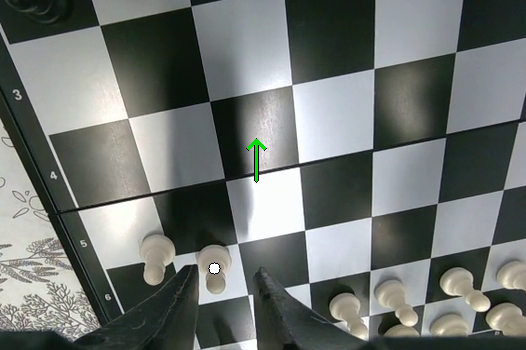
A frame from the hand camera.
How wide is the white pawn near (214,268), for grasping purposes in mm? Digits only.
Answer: 13
